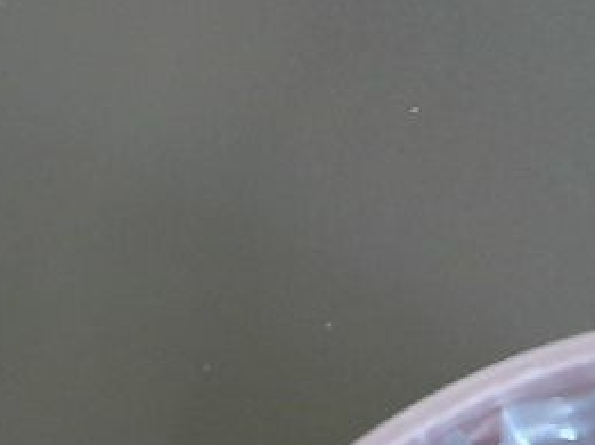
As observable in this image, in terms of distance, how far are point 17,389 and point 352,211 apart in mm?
87

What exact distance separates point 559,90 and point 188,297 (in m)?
0.099

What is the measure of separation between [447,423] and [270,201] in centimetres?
8.4

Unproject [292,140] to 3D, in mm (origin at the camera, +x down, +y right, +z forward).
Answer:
(-19, -1, 248)

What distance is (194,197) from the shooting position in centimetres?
24.8

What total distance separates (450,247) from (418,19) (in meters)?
0.055

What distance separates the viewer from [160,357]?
24.5cm

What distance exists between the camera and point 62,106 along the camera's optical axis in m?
0.253

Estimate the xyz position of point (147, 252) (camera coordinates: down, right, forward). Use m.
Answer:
(0.007, -0.035, 0.248)

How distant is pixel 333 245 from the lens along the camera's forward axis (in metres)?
0.245

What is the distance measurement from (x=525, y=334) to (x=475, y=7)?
0.254 feet

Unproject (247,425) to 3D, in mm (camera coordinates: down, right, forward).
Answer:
(46, -11, 241)

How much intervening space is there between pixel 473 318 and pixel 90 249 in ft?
0.296

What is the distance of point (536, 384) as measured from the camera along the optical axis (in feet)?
0.592

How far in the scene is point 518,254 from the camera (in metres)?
0.241

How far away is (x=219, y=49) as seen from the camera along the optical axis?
251mm

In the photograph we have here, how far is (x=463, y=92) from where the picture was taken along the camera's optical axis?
24.6cm

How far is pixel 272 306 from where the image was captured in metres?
0.244
